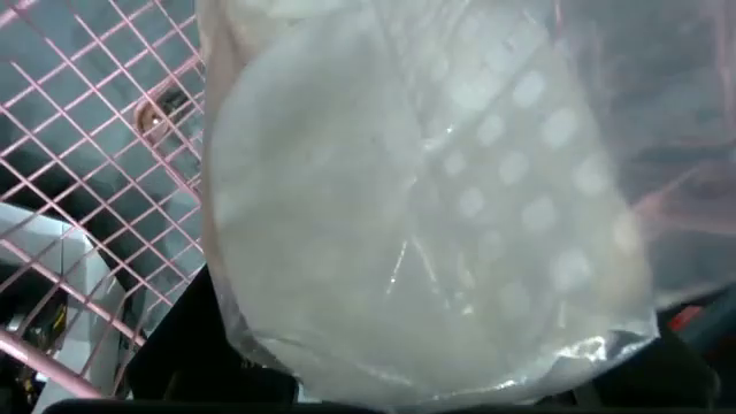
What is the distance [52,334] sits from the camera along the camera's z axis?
0.68m

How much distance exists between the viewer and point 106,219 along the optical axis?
746 millimetres

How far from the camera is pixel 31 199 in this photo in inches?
25.98

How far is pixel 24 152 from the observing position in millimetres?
673

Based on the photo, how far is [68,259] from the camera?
59.0 centimetres

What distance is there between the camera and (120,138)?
72.6 centimetres
